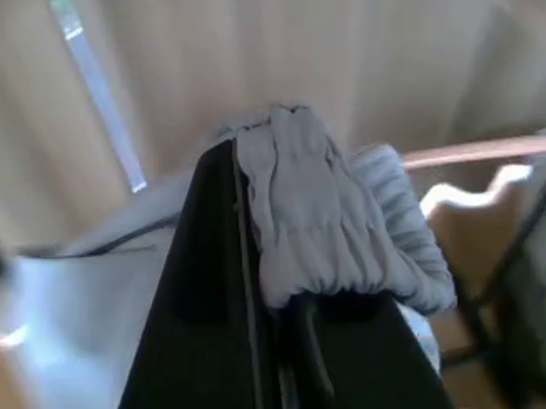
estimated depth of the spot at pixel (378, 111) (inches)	39.5
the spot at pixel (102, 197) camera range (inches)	37.1
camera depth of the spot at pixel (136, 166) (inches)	35.3
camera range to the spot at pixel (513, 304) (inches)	42.9
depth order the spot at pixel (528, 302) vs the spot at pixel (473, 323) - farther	spot at pixel (473, 323)
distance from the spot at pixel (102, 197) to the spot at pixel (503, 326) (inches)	33.0
